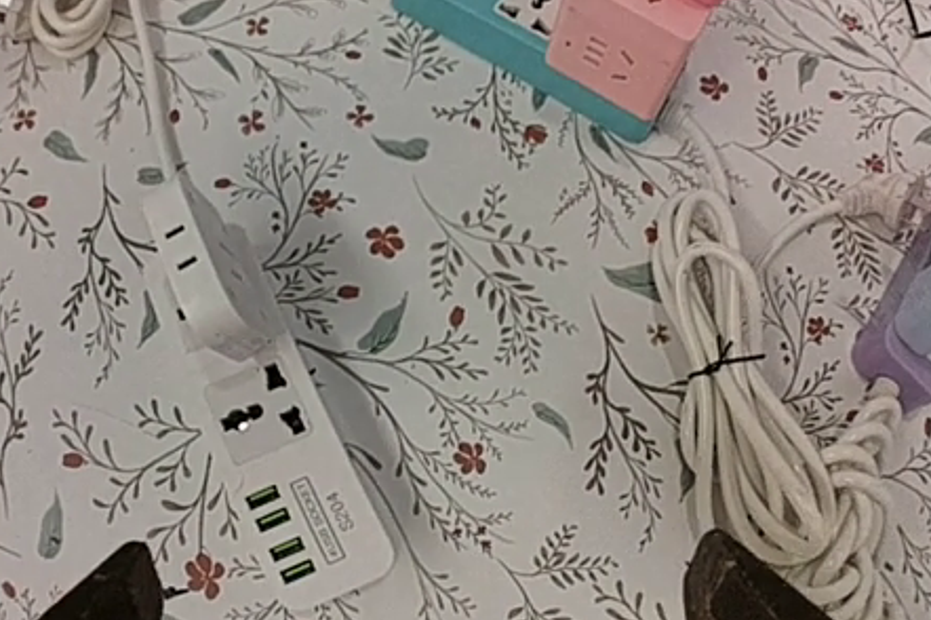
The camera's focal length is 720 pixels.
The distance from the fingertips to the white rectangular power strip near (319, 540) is 0.171 m.
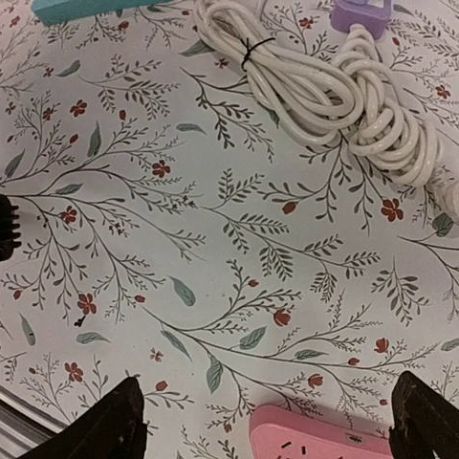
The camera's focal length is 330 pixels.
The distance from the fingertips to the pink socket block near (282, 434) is 0.134 m.
